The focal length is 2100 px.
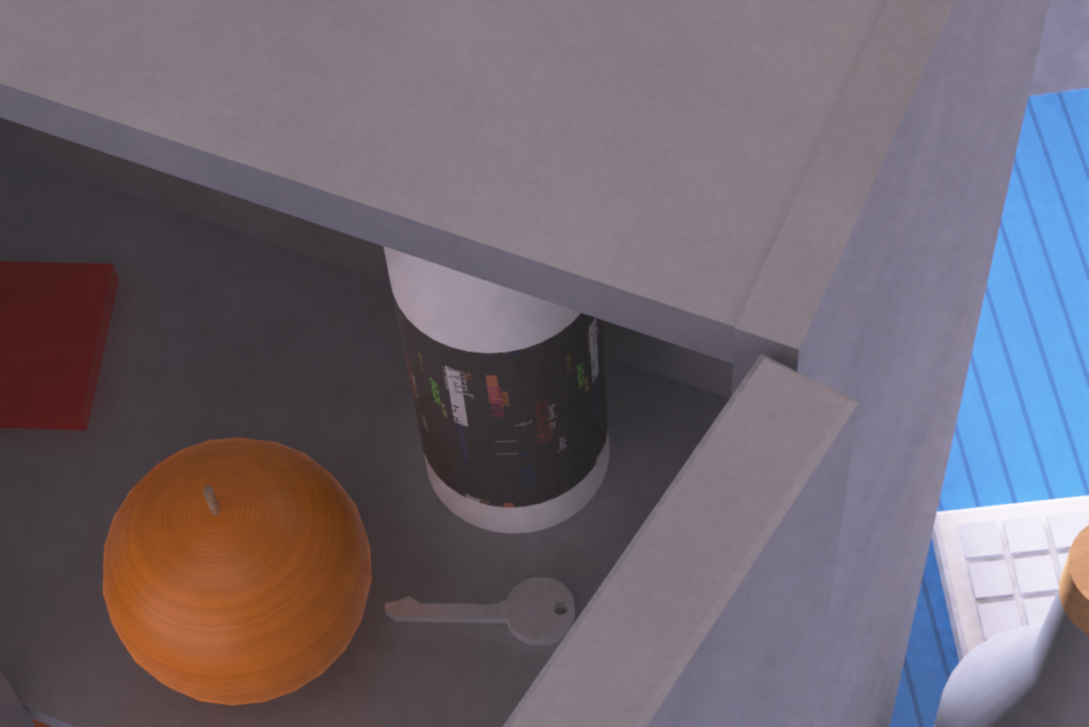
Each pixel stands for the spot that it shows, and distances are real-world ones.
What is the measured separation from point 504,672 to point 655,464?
0.247 ft

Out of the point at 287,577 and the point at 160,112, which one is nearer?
the point at 160,112

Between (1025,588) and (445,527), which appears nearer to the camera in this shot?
(445,527)

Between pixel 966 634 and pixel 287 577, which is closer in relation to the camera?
pixel 287 577

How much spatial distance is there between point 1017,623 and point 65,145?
1.457ft

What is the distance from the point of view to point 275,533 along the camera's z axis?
0.517 m

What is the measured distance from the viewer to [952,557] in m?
0.890

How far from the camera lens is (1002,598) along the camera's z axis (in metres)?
0.878

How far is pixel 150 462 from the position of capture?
601 millimetres

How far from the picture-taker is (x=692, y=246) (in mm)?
275

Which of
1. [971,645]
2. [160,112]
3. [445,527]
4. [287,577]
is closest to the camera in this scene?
[160,112]

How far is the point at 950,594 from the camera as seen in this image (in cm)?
88.2

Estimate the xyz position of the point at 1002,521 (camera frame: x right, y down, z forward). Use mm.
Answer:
(196, 67, 898)

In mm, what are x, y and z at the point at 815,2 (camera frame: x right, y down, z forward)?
(38, -51, 297)

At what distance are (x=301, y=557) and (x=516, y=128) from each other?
25.1 cm

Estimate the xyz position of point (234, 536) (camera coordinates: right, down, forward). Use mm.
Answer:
(-76, 42, 515)

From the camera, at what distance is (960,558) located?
89.0 centimetres

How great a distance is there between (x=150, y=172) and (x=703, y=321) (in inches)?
15.66

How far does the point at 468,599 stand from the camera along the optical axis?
573mm

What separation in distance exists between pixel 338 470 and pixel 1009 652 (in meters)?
0.213

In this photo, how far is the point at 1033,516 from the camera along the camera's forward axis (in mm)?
899

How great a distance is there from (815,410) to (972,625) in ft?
2.092

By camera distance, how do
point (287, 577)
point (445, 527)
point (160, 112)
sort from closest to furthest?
1. point (160, 112)
2. point (287, 577)
3. point (445, 527)
